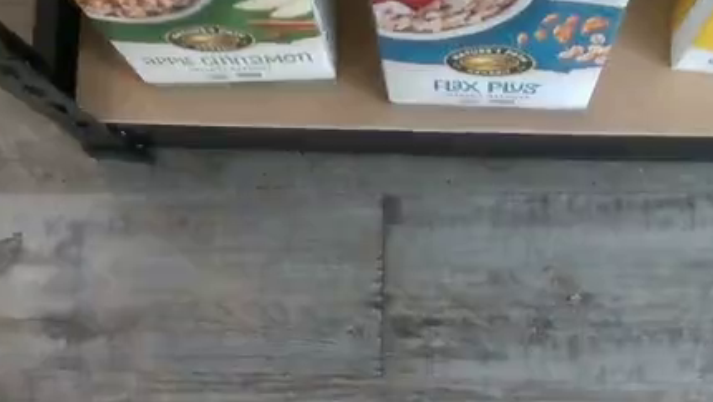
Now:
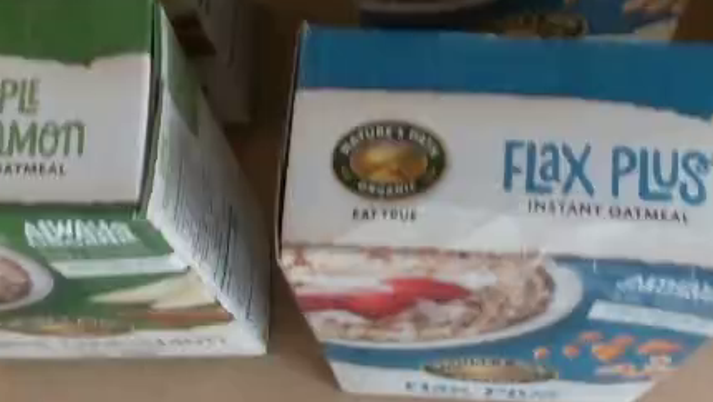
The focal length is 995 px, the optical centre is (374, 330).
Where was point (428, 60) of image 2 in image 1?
out of view
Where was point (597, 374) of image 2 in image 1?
[560, 58]
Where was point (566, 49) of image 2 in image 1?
out of view
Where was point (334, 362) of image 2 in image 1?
[386, 63]
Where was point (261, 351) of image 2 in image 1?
[332, 75]
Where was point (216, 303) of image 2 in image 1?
[311, 13]
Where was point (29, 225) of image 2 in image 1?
out of view
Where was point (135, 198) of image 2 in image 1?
out of view
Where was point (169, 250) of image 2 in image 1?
out of view
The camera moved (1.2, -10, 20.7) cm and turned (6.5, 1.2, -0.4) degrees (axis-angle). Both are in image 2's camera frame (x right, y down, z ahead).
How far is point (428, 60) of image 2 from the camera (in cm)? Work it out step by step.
Same point in image 1: out of view, so can't triangulate
Estimated depth ~ 26.0 cm
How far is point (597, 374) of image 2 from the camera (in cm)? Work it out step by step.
Same point in image 1: (560, 58)
Lens distortion: small
Without the rotation = (560, 58) rotated by (-6.5, -1.2, 0.4) degrees = (536, 178)
Parallax in y = 178 - 374 = -196 px
Pixels from centre = 178 - 330 = -152 px
Depth = (focal length * move down - pixels from centre * move ahead) / parallax = (995 * (-10) - (-152) * 20.7) / (-196) = (-9950 - (-3146.4)) / (-196) = -6803.6 / (-196) = 34.7 cm
